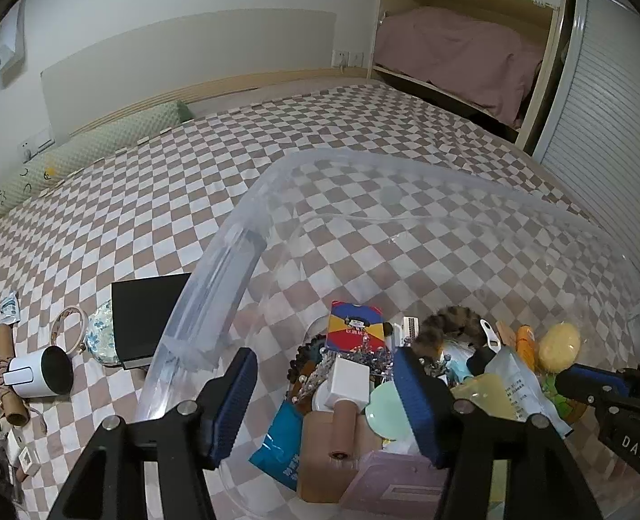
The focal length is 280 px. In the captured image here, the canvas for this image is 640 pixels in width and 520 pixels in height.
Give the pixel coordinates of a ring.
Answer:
(69, 329)

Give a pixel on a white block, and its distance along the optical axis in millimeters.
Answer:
(348, 381), 199 millimeters

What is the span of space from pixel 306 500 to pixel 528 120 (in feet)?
3.498

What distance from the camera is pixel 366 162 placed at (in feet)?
0.659

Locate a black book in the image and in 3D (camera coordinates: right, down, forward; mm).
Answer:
(146,316), at (-195, 59, 262)

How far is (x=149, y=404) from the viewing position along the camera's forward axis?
0.269 feet

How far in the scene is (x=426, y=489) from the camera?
128 mm

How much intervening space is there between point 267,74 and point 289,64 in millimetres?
107

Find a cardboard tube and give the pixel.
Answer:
(9, 392)

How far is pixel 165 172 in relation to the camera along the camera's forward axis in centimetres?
56.4

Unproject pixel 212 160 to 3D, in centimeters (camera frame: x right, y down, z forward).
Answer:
(-25.2, -23.8, 58.8)

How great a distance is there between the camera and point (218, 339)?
0.409 feet

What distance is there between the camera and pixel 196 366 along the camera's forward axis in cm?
11.0

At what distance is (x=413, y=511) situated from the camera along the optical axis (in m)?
0.131

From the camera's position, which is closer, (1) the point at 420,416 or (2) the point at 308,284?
(1) the point at 420,416

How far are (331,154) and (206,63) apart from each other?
953mm

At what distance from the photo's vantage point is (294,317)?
335 mm

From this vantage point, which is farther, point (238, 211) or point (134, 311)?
point (134, 311)

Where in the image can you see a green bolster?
(78, 154)

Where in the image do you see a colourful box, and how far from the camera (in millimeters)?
(355, 332), 268 millimeters

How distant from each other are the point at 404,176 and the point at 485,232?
0.099 m

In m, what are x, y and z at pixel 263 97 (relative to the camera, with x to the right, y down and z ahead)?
(-0.207, -0.601, 0.879)
